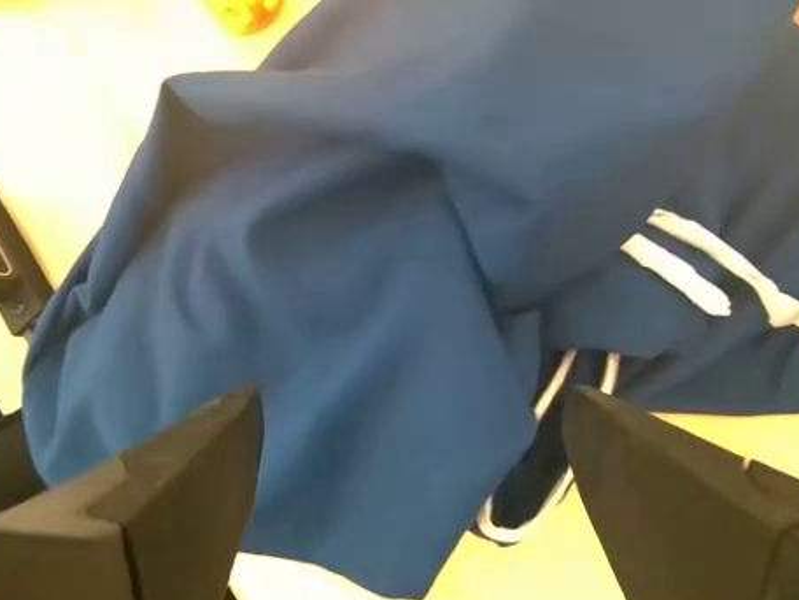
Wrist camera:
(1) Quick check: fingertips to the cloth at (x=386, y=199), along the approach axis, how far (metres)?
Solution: 0.046 m
